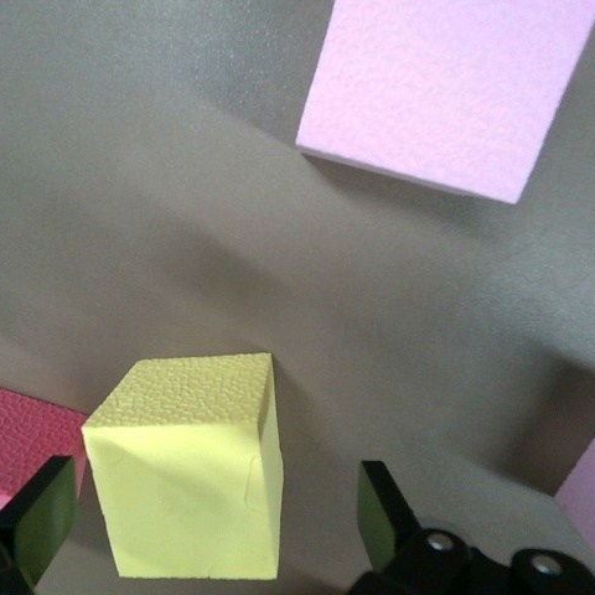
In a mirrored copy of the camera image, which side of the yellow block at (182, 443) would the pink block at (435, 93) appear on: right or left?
Left.
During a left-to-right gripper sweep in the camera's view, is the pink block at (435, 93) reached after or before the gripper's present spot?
After.
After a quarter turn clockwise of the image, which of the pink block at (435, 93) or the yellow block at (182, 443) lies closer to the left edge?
The yellow block.
